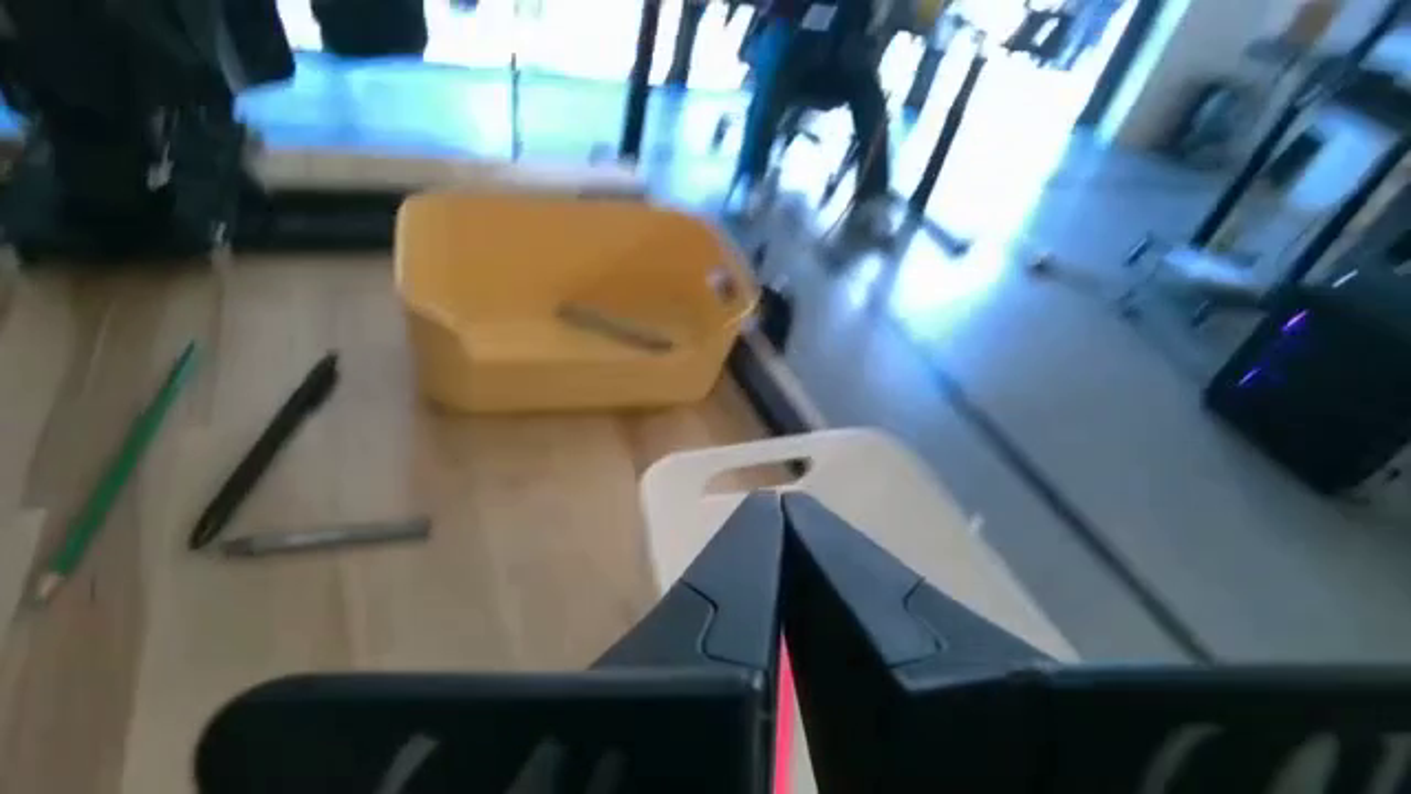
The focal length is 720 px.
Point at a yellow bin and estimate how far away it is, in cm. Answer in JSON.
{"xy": [521, 263], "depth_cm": 48.7}
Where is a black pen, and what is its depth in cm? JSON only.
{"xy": [320, 378], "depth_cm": 40.5}
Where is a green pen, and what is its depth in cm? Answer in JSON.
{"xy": [84, 526], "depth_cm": 30.9}
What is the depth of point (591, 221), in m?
0.490
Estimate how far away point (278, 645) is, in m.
0.290
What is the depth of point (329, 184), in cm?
55.4
